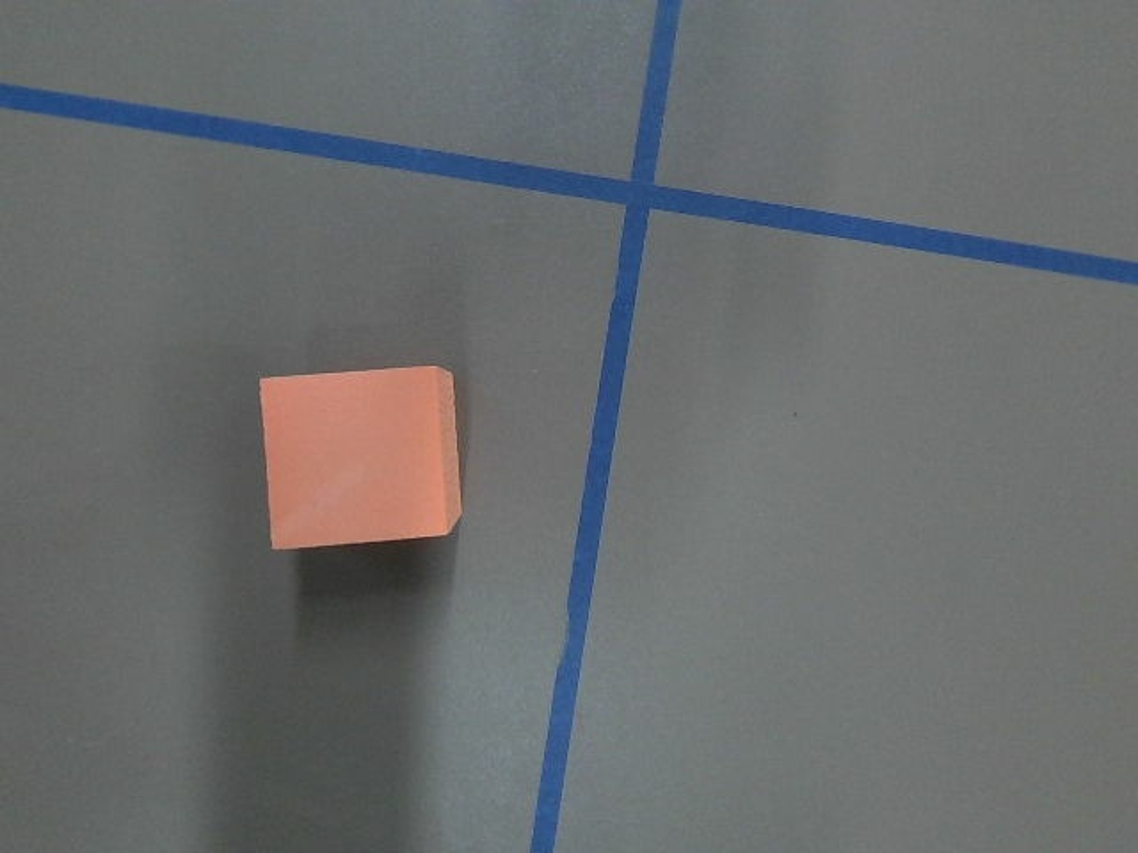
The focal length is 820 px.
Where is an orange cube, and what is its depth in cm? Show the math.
Position in the image: (360, 457)
Endpoints: (356, 372), (369, 542)
Size in the image = sqrt((369 - 356)^2 + (542 - 372)^2) = 170 px
True size: about 6.0 cm
Depth = focal length * true size / size in the image = 820 * 6.0 / 170 = 28.9 cm
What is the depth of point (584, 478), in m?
0.357
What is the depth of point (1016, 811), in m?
0.370
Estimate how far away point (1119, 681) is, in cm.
37.1
